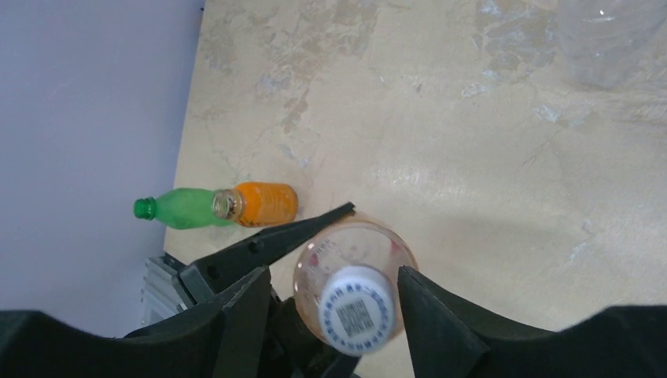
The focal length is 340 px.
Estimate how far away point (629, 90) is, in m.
0.297
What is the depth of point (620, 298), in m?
0.296
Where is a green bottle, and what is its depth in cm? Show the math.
Pixel: (182, 209)
Edge pixels: (183, 188), (183, 228)
Size in pixels = 228 - 188 = 40 px
Actual size ~ 5.8 cm
Depth = focal length * actual size / size in pixels = 340 * 5.8 / 40 = 49.3 cm
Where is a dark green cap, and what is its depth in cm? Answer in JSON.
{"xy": [145, 204], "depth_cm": 45.3}
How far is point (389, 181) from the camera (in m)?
0.424
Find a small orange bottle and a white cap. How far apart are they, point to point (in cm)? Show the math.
Small orange bottle: at (260, 204), depth ~ 44.3 cm
White cap: at (357, 310), depth ~ 12.5 cm
Gap across the image ~ 11.2 cm
Depth gap = 44.3 - 12.5 = 31.8 cm
Distance = sqrt(gap across the image**2 + depth gap**2) = sqrt(11.2**2 + 31.8**2) = 33.7 cm
